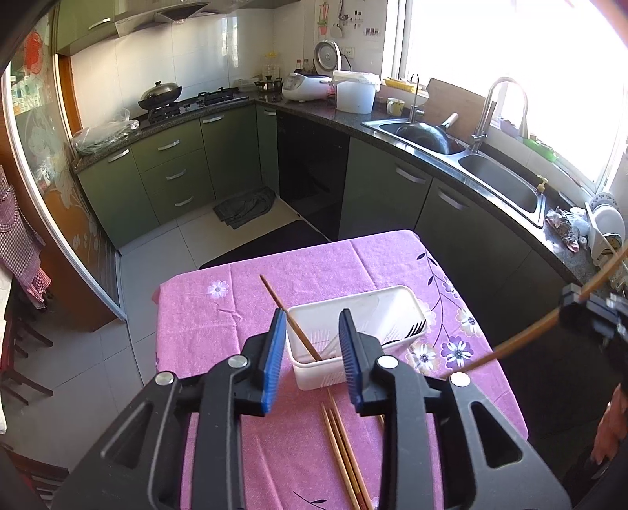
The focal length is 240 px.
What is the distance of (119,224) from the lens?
127.3 centimetres

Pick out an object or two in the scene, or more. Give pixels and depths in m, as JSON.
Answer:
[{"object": "white utensil basket", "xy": [412, 310], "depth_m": 0.245}, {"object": "pink tablecloth", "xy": [204, 322], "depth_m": 0.387}]

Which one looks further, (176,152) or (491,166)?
(176,152)

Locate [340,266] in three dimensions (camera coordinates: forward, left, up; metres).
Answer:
(0.482, -0.058, -0.017)

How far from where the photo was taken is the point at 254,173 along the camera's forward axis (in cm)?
177.0

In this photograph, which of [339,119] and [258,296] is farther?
[339,119]

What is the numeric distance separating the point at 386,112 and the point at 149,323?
69.73 inches

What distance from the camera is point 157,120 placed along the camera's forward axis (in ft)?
3.748

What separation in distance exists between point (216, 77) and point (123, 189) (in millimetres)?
1168

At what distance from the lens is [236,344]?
0.364 m

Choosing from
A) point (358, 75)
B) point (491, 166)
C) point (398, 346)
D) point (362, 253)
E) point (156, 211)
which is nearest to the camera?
point (398, 346)

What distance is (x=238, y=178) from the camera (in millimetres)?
1709

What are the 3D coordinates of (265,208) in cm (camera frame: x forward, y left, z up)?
(176.6, 34.3, 36.9)

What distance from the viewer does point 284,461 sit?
24.2 cm

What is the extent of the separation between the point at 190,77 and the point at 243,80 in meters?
0.457

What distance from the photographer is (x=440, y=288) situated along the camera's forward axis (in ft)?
1.467

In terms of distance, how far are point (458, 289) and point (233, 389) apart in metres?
0.939

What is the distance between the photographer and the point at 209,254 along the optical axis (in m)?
1.460
